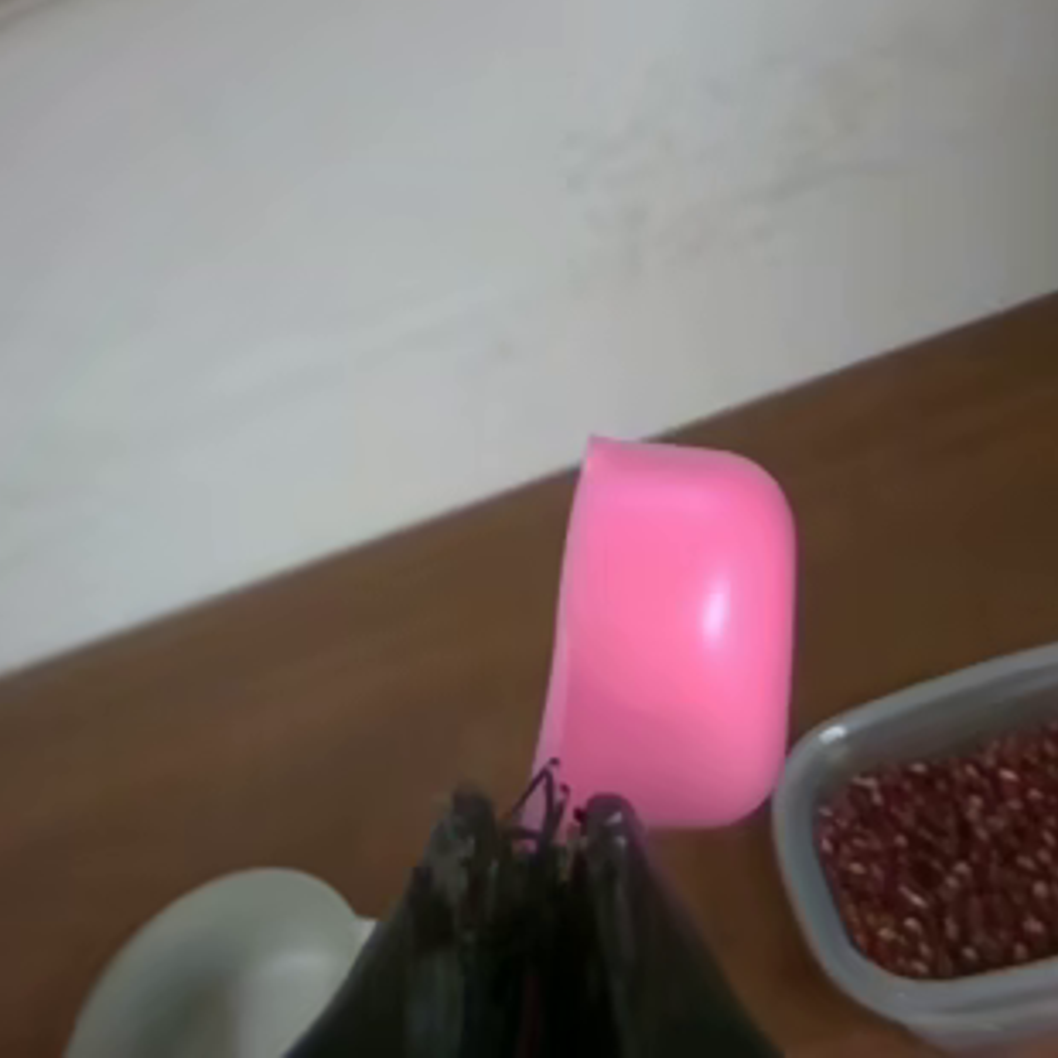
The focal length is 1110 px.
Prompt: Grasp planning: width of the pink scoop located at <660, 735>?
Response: Side to side, the width of the pink scoop located at <660, 735> is about 2.3 centimetres.

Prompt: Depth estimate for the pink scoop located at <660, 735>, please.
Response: In this image, the depth of the pink scoop located at <660, 735> is roughly 10.7 centimetres.

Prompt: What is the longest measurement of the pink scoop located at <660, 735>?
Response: The longest side of the pink scoop located at <660, 735> is approximately 3.8 centimetres.

